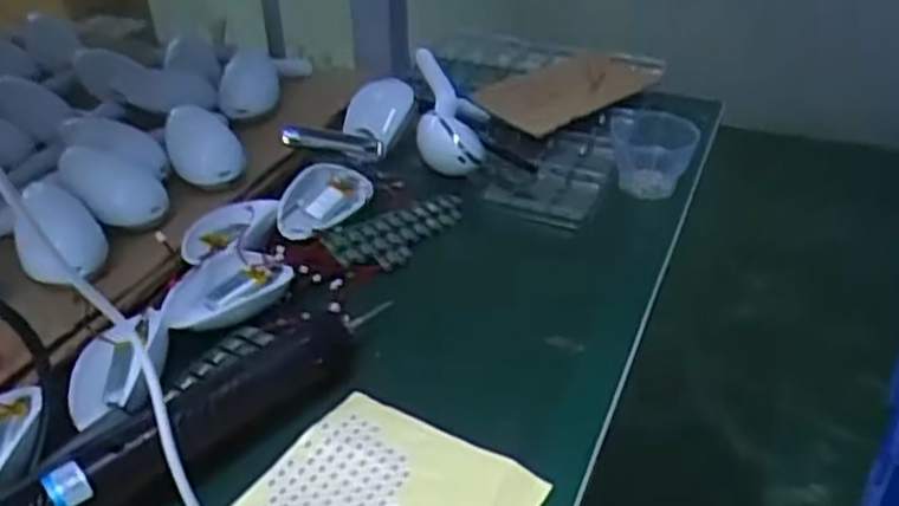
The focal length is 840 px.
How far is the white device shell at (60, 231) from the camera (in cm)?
53.1
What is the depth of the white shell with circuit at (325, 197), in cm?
60.3
